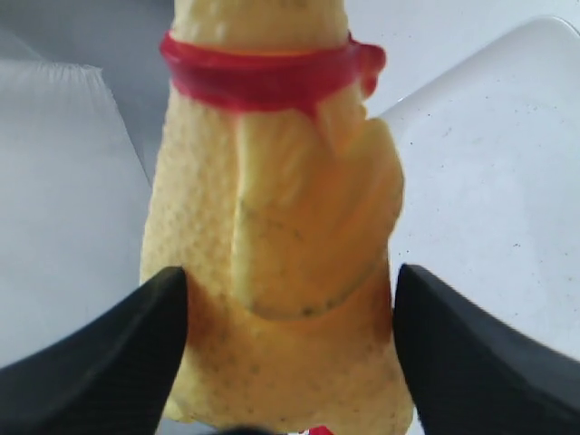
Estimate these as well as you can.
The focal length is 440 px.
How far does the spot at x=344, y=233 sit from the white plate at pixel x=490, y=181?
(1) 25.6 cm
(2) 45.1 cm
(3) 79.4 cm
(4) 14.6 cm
(1) 25.6 cm

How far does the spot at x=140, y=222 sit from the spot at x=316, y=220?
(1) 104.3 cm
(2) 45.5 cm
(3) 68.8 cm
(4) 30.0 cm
(3) 68.8 cm

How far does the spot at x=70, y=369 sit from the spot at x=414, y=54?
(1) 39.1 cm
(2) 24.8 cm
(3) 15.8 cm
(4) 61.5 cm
(1) 39.1 cm

